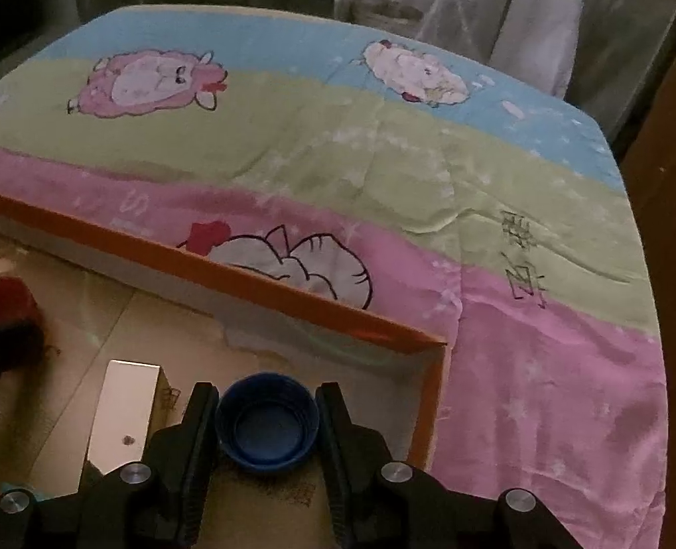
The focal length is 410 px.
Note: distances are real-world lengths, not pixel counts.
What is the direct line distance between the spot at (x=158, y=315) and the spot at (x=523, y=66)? ~121.3 centimetres.
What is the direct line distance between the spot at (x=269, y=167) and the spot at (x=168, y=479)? ~16.2 centimetres.
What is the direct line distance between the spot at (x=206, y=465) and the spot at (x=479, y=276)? ~14.3 centimetres.
